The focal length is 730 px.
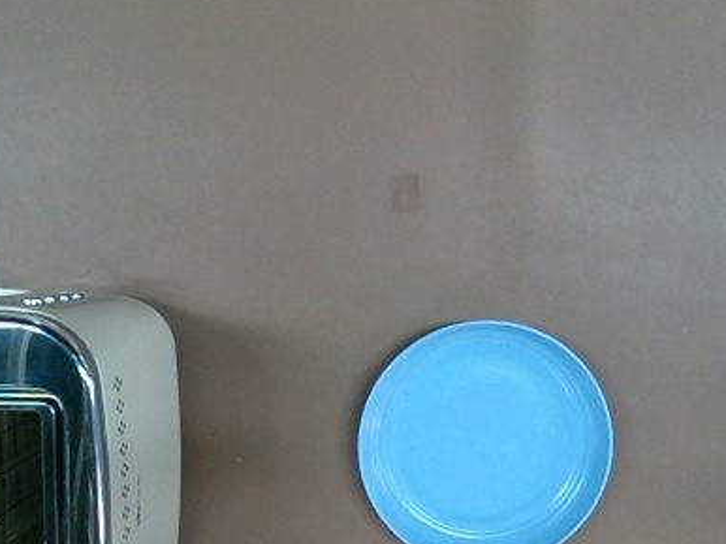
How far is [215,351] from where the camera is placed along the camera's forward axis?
0.580 meters

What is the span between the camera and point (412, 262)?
0.578 m

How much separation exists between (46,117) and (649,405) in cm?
52.9

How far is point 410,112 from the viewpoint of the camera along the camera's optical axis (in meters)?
0.575

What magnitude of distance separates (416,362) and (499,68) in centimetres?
23.6

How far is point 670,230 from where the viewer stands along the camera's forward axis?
577 millimetres

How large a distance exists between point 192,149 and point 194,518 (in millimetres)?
296

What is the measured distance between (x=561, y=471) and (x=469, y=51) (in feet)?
1.106

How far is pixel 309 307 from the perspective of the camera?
0.579 meters

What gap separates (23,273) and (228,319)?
0.166m

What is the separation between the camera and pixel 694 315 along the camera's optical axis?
57.8cm

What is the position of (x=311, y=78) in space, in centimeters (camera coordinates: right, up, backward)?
(-4.0, 14.8, -57.5)

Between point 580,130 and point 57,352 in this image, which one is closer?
point 57,352

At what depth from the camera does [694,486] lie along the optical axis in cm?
58.1

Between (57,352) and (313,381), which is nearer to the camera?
(57,352)

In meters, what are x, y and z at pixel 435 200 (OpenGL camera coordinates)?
(0.057, 0.055, -0.577)

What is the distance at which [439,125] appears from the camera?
1.888 feet

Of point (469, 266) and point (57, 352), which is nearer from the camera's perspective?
point (57, 352)

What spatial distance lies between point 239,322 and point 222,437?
0.094 meters

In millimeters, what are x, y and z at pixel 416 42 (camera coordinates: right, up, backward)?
(41, 175, -573)

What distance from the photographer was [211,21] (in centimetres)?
57.4
